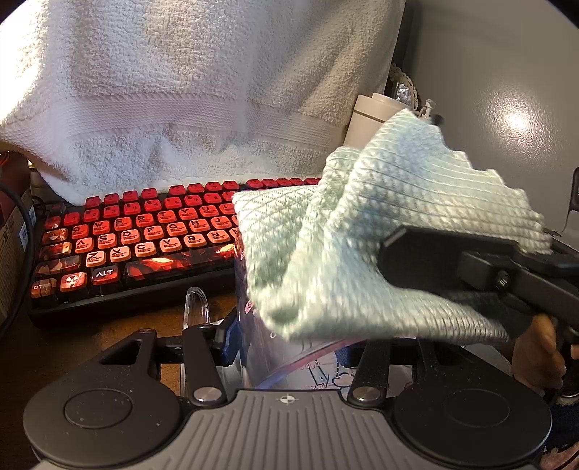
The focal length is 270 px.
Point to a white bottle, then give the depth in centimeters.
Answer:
(372, 115), 32.5 centimeters

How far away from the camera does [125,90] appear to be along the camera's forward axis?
178 millimetres

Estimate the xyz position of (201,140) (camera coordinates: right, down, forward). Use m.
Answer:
(-0.098, -0.125, 0.273)

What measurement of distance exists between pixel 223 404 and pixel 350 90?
0.399 meters

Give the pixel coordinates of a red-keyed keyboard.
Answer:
(137, 239)

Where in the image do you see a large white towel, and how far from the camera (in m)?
[181, 91], 0.214 m

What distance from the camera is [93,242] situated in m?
0.158

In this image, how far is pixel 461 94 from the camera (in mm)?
373

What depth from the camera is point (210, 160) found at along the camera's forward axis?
0.286 m

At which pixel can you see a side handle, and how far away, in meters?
[198,308], 0.166 meters

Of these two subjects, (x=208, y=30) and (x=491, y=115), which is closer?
(x=208, y=30)

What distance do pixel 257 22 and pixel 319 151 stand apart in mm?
209

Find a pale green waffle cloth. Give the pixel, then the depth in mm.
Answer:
(380,230), 73 mm

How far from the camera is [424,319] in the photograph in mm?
69

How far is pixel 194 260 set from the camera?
0.171 m

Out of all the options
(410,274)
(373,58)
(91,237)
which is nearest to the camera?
(410,274)

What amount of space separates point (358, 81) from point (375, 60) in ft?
0.193

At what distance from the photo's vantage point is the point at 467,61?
0.334m

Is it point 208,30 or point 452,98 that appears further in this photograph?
point 452,98

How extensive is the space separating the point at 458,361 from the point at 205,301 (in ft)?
0.488

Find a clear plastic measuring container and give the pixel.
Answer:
(258, 344)

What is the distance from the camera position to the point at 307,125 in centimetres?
33.9

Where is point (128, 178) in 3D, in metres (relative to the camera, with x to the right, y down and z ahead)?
(-0.166, -0.075, 0.236)
